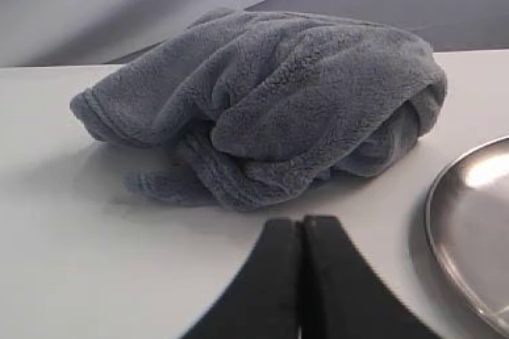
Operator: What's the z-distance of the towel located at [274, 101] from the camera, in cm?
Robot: 41.7 centimeters
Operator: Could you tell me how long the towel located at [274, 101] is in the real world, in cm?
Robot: 23.9 centimeters
